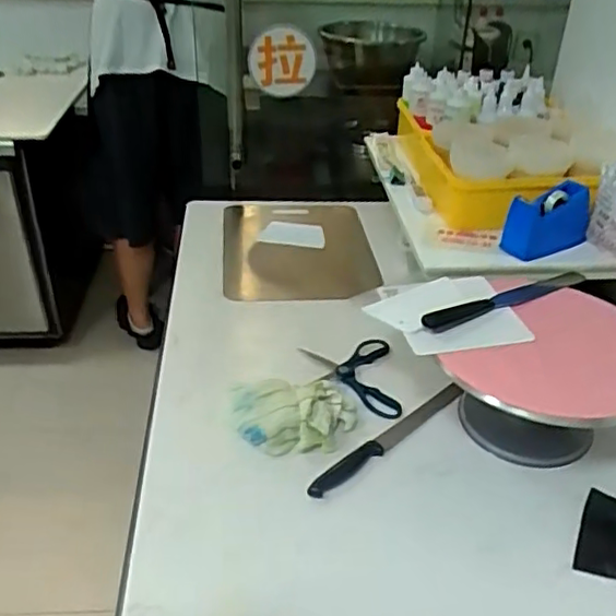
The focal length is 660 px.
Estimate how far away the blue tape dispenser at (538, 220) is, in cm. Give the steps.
Opposite edges: (500, 238), (590, 207)
True size ≈ 14.9 cm
Size in pixels = sqrt((590 - 500)^2 + (238 - 207)^2) = 95 px
Depth = focal length * true size / size in pixels = 660 * 14.9 / 95 = 103.5 cm
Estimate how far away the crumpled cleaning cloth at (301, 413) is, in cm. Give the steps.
Opposite edges: (232, 422), (357, 409)
True size ≈ 17.2 cm
Size in pixels = sqrt((357 - 232)^2 + (422 - 409)^2) = 126 px
Depth = focal length * true size / size in pixels = 660 * 17.2 / 126 = 90.1 cm
